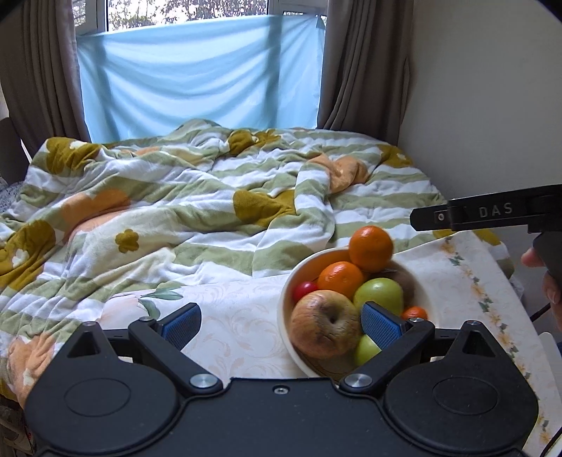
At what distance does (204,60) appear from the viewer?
1009 millimetres

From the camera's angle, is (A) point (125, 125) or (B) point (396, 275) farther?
(A) point (125, 125)

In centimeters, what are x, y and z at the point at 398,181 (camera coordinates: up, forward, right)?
(23.2, 85.5, 42.0)

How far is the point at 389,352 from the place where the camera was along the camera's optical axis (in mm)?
73

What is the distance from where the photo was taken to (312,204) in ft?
2.114

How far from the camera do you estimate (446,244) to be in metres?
0.399

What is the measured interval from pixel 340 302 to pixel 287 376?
95 millimetres

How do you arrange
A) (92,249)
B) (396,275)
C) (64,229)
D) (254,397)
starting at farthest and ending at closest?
(64,229), (92,249), (396,275), (254,397)

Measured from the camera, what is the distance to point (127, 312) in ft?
0.921

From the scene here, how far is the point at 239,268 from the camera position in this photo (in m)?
0.561

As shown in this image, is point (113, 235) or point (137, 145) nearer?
point (113, 235)

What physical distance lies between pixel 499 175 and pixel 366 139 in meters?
0.627

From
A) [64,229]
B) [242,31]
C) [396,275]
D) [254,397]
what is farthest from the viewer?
[242,31]

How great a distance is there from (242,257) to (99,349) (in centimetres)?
52.0

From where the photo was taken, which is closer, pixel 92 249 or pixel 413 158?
pixel 92 249

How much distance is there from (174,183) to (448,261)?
29.12 inches

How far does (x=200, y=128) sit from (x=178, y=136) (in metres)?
0.102

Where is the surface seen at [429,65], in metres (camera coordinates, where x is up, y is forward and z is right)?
(0.820, 0.834, 0.674)

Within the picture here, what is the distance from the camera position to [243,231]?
2.152ft

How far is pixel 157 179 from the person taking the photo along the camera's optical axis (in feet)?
2.392

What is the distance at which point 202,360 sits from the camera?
252 millimetres

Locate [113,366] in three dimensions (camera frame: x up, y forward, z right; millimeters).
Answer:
(-35, 58, -48)

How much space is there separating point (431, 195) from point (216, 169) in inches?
30.16
